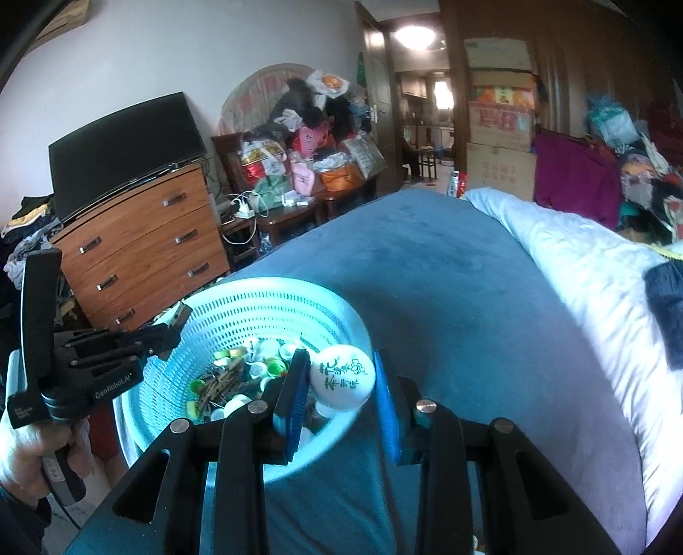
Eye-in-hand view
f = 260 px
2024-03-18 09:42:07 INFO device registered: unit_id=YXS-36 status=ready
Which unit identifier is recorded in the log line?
The recorded unit identifier is YXS-36.
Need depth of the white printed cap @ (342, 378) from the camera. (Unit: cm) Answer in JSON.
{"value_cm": 11.8}
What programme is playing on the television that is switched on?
None; the television screen is dark.
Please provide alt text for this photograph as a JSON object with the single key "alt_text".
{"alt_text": "A cluttered bedroom seen from behind a black gripper, with a basket of small items beside a bed."}
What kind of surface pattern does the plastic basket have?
The basket has a perforated pattern of many small openings around its sides.
